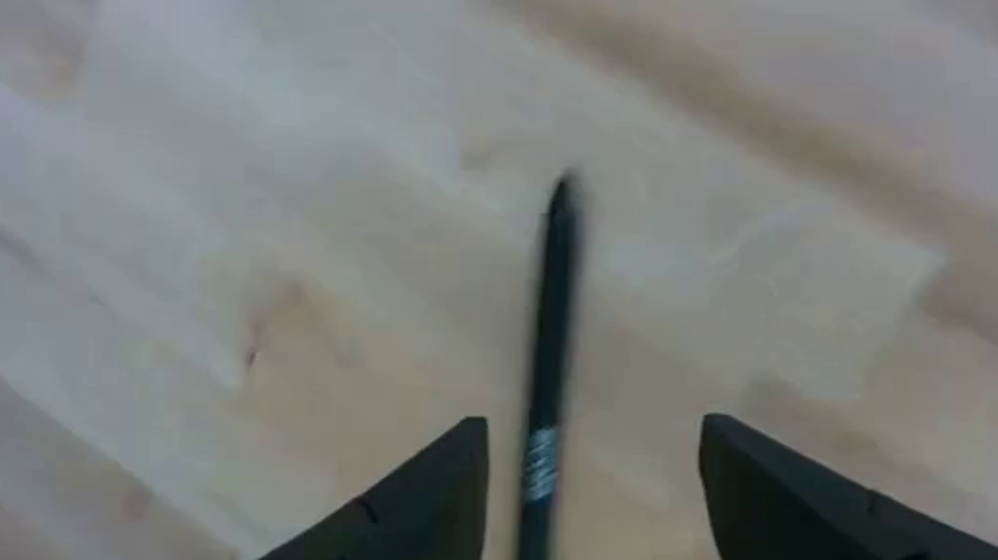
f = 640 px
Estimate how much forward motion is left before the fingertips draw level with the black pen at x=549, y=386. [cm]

6.0 centimetres.

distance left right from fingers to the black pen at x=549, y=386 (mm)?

Just about 11 millimetres to the left.

